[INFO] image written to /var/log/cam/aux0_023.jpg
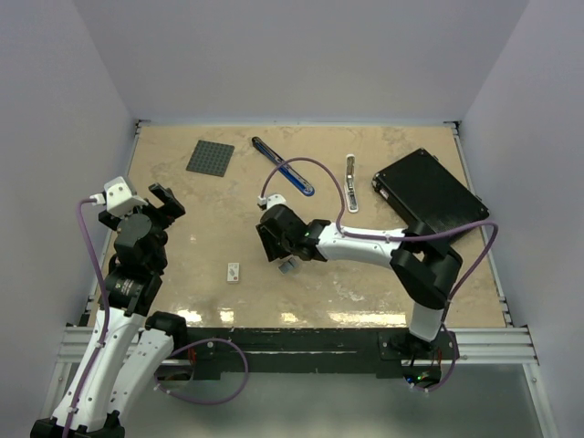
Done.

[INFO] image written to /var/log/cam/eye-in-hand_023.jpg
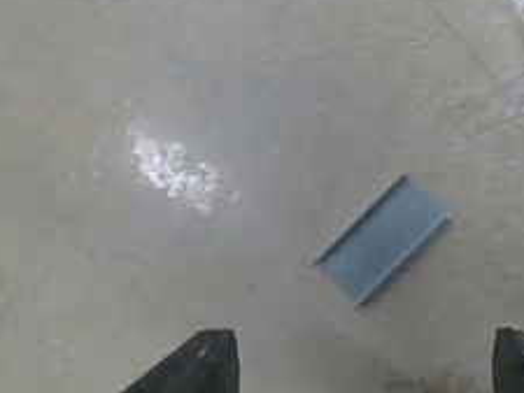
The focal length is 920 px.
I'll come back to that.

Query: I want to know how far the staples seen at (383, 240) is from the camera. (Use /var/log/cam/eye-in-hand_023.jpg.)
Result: 188mm
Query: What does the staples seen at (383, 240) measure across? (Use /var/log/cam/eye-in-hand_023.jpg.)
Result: 14mm
